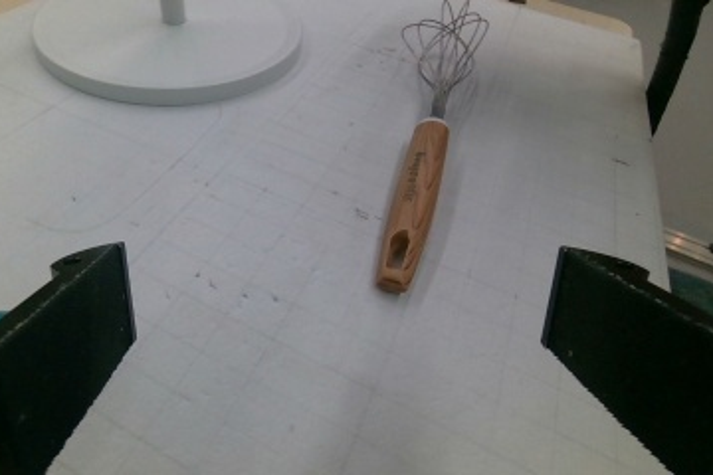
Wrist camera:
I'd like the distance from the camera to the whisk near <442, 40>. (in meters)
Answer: The depth is 0.400 meters.
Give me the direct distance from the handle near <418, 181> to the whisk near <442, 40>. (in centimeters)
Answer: It comes to 23.8 centimeters.
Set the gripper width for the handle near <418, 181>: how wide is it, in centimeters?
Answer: Best guess: 2.1 centimeters.
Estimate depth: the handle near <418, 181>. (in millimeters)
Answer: The handle near <418, 181> sits about 233 millimeters away.
